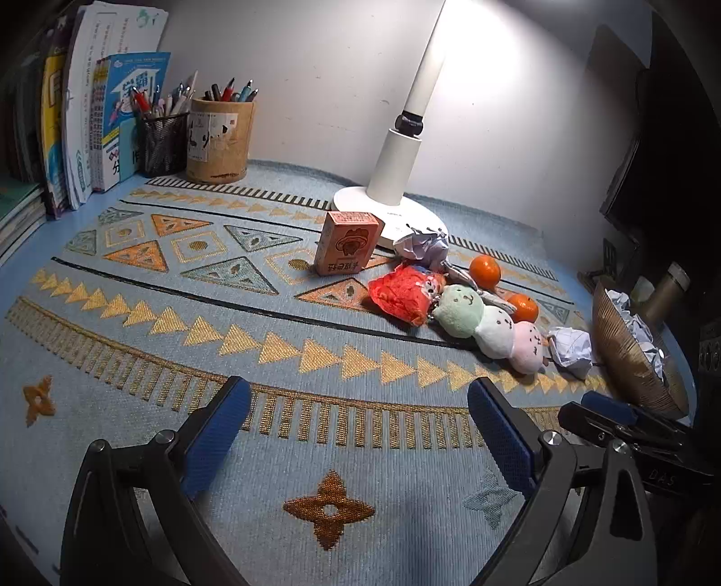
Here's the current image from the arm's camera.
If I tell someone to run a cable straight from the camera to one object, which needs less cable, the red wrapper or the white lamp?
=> the red wrapper
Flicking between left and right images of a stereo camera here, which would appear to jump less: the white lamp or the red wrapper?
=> the white lamp
